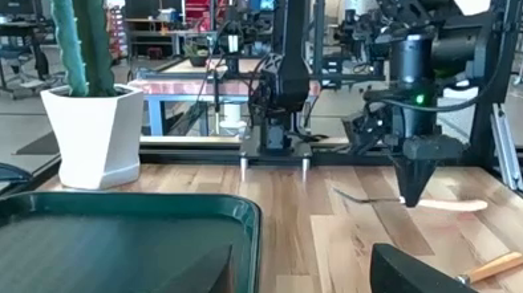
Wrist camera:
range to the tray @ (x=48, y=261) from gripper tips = 43.0 cm
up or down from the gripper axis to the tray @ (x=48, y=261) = down
